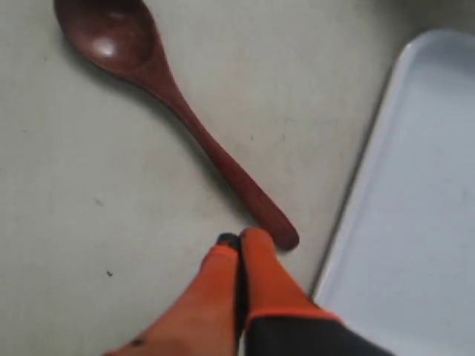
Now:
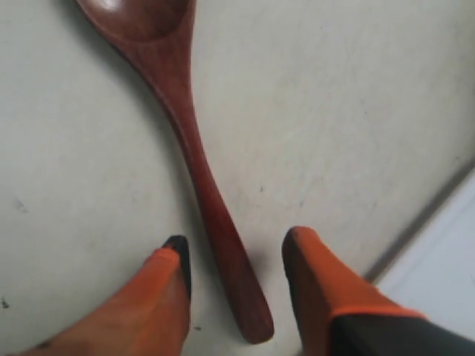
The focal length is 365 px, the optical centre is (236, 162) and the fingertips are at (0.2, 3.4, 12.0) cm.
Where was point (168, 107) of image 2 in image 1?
[166, 102]
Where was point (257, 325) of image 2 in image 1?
[283, 233]
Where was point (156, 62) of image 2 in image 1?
[149, 77]
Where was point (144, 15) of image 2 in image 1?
[131, 52]
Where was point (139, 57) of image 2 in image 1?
[138, 78]
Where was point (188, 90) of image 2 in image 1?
[174, 85]
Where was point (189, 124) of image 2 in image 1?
[184, 108]
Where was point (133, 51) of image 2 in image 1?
[133, 76]
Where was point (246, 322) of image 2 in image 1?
[274, 233]
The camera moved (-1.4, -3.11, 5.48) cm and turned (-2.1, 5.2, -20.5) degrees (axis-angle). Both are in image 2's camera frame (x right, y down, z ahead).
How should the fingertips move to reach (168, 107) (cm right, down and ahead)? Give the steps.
Match in image 1: (166, 102)
Lens distortion: small
Without the rotation = (166, 102) rotated by (2.1, -5.2, 20.5) degrees = (160, 60)
Disparity in y = 60 − 107 = -47 px
Pixels from centre = 60 − 162 = -102 px
Depth = (focal length × move down − pixels from centre × move ahead) ÷ disparity = (365 × (-3.11) − (-102) × 5.48) ÷ (-47) = (-1135.15 − (-558.96)) ÷ (-47) = -576.19 ÷ (-47) = 12.3 cm
Right of the camera = (x − centre x) × depth ÷ focal length = (168 − 236) × 12.3 ÷ 365 = -2.3 cm
Down from the camera = (y − centre y) × depth ÷ focal length = (107 − 162) × 12.3 ÷ 365 = -1.9 cm
Offset = (right, down, depth) − fingertips = (-2.3, -1.9, 12.3) − (0.2, 3.4, 12.0) = (-2.5, -5.3, 0.3) cm
Would the fingertips close on that exact spot? no
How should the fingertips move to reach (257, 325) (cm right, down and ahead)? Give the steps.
Match in image 1: (283, 233)
Lens distortion: small
Without the rotation = (283, 233) rotated by (2.1, -5.2, 20.5) degrees = (225, 225)
Disparity in y = 225 − 325 = -100 px
Pixels from centre = 225 − 162 = 63 px
Depth = (focal length × move down − pixels from centre × move ahead) ÷ disparity = (365 × (-3.11) − 63 × 5.48) ÷ (-100) = (-1135.15 − 345.24) ÷ (-100) = -1480.39 ÷ (-100) = 14.8 cm
Right of the camera = (x − centre x) × depth ÷ focal length = (257 − 236) × 14.8 ÷ 365 = 0.9 cm
Down from the camera = (y − centre y) × depth ÷ focal length = (325 − 162) × 14.8 ÷ 365 = 6.6 cm
Offset = (right, down, depth) − fingertips = (0.9, 6.6, 14.8) − (0.2, 3.4, 12.0) = (0.7, 3.2, 2.8) cm
Would the fingertips close on that exact spot? no
